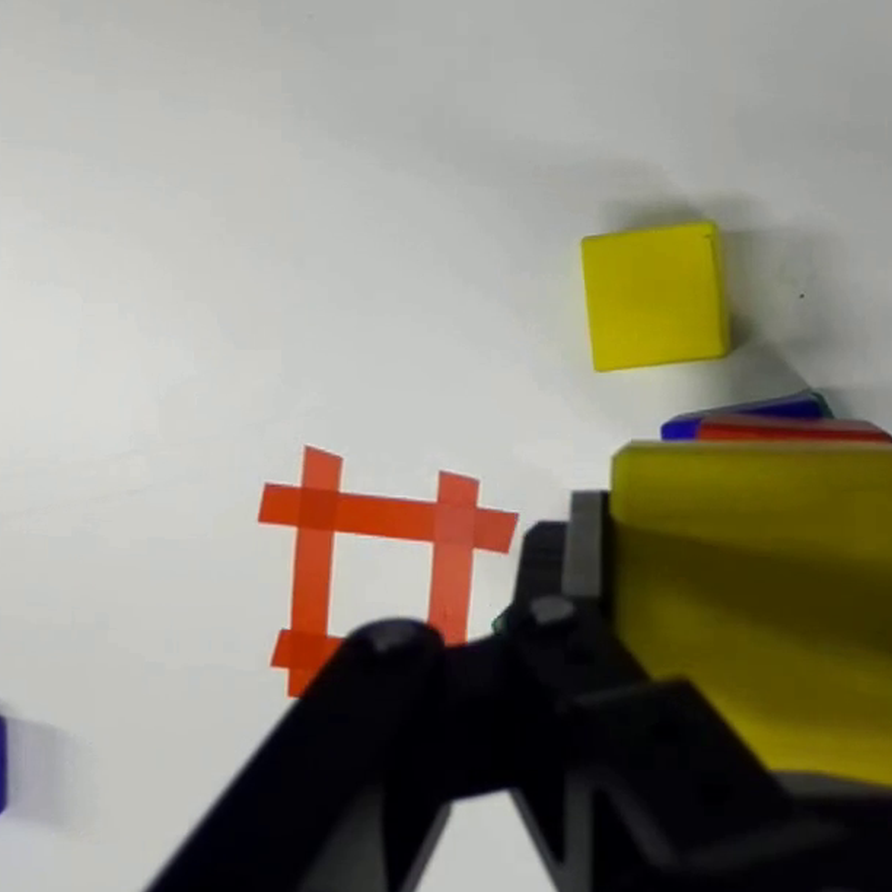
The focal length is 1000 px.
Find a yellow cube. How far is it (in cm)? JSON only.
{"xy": [652, 268], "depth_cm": 35.8}
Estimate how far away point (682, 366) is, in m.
0.409
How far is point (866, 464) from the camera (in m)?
0.154
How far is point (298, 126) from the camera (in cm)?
43.1
